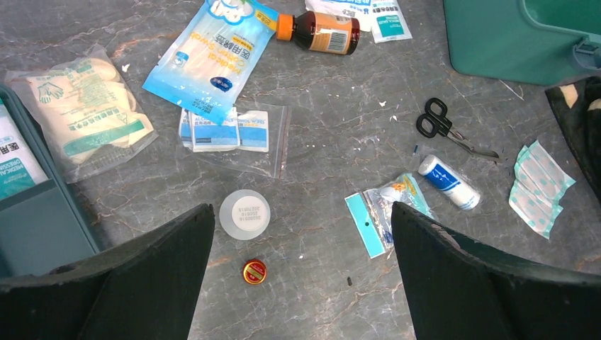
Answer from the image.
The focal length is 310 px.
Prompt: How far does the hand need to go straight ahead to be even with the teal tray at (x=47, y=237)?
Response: About 5.6 cm.

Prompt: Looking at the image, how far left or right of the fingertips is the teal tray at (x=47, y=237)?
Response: Roughly 24.4 cm left.

